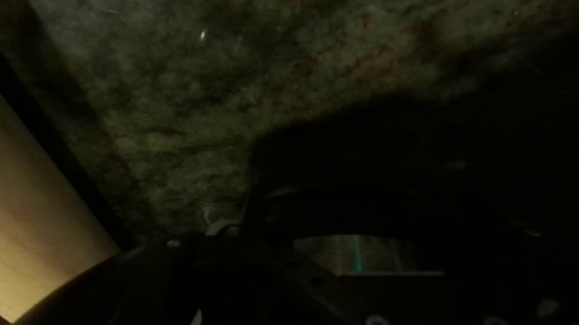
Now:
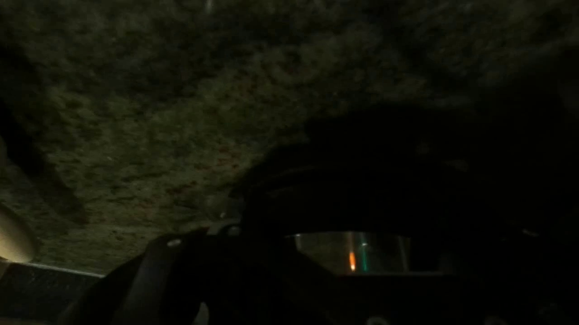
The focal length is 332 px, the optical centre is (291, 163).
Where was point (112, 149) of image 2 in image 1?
hidden
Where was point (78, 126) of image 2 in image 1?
hidden
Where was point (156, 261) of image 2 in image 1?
on the gripper
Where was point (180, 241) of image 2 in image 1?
on the gripper
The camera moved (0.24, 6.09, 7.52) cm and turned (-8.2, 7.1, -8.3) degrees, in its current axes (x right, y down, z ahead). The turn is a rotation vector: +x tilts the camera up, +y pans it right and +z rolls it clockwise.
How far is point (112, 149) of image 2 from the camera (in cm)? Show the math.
In image 1: hidden, so can't triangulate
Depth by eye: about 19.8 cm
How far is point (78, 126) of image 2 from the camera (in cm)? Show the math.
In image 1: hidden, so can't triangulate
Depth by eye: about 18.6 cm
